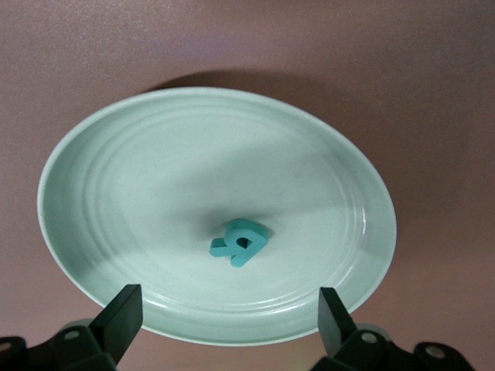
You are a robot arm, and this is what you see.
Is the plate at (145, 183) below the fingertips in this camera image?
No.
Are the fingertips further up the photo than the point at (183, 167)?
No.
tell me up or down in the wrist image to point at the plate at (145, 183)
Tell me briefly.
Up, toward the plate at (145, 183).
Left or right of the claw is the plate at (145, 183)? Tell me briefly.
left
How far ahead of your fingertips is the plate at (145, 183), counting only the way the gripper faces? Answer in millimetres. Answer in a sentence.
That'd be 15 millimeters.
